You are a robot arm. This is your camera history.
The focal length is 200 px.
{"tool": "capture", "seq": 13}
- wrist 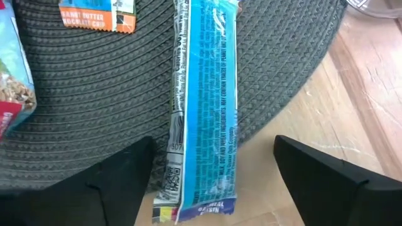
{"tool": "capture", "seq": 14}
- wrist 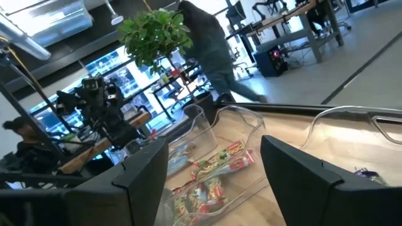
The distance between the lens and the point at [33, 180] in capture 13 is 0.110 m.
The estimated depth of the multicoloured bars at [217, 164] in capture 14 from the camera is 0.427 m.
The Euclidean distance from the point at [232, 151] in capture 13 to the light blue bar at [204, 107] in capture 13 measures 0.024 m.
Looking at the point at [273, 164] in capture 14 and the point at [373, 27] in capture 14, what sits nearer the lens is the point at [273, 164] in capture 14.
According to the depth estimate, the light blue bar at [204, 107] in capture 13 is 0.095 m from the camera.
